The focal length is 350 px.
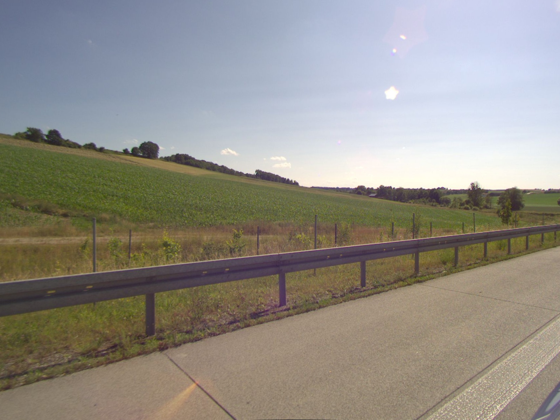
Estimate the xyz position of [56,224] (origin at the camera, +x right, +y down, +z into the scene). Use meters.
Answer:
(-14.38, 0.92, 23.05)

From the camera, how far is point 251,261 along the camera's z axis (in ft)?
34.1

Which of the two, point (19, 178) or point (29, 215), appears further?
point (19, 178)

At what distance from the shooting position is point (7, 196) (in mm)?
32555

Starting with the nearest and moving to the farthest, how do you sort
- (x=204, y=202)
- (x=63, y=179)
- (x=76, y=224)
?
(x=76, y=224) → (x=204, y=202) → (x=63, y=179)

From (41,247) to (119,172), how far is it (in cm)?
5889

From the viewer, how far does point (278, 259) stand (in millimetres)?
10485

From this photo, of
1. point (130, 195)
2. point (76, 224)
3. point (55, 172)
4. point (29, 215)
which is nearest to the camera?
point (76, 224)

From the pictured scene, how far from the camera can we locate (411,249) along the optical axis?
7.51 meters

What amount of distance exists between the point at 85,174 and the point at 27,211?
3420cm

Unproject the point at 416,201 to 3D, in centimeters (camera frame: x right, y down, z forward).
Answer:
(895, -57, 2240)

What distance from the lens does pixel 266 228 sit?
3351 centimetres

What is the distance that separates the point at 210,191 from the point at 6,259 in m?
49.3

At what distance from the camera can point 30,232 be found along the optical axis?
2225 centimetres

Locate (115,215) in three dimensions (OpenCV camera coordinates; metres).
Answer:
(-14.28, 0.41, 30.98)

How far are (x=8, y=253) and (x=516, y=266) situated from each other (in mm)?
20860

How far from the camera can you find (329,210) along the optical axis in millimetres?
66537

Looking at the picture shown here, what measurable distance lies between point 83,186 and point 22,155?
4021 centimetres

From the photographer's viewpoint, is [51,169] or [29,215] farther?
[51,169]

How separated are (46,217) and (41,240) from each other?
11897mm

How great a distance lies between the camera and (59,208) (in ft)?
106

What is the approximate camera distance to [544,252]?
36.2 ft

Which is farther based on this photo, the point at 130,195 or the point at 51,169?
the point at 51,169
